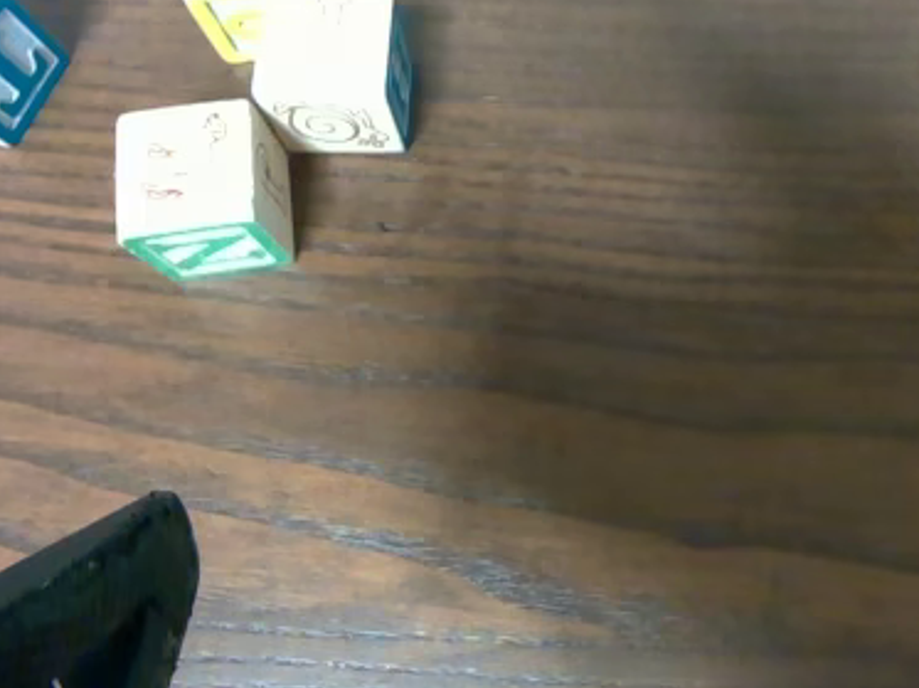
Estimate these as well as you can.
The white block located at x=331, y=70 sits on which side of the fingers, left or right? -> left
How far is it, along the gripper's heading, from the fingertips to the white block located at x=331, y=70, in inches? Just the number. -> 4.3
